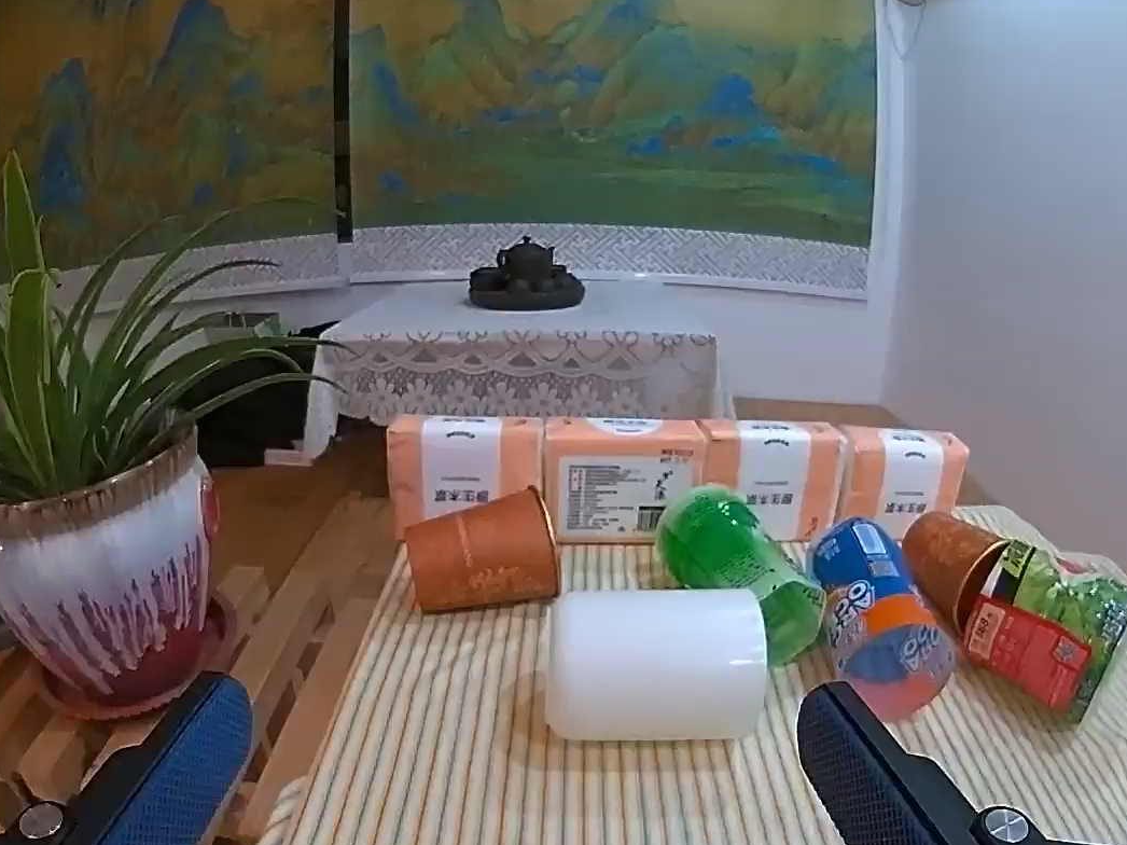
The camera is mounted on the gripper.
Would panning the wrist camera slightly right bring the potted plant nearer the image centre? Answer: no
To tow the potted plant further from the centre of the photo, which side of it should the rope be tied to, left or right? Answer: left
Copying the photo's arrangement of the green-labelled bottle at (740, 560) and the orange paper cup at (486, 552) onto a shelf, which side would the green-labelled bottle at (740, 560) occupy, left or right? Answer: right
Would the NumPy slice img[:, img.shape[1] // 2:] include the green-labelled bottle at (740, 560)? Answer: yes
